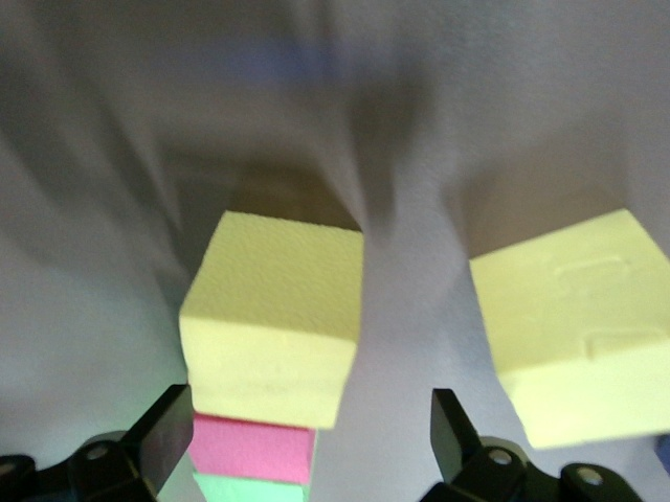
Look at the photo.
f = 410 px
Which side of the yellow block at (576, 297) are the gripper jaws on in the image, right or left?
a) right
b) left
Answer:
b
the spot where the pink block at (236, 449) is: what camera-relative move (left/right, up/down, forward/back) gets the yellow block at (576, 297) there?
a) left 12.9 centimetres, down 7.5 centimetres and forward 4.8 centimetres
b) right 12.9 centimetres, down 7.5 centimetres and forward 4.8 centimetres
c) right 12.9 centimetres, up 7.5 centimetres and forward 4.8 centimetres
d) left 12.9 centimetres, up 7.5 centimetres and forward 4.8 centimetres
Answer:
a
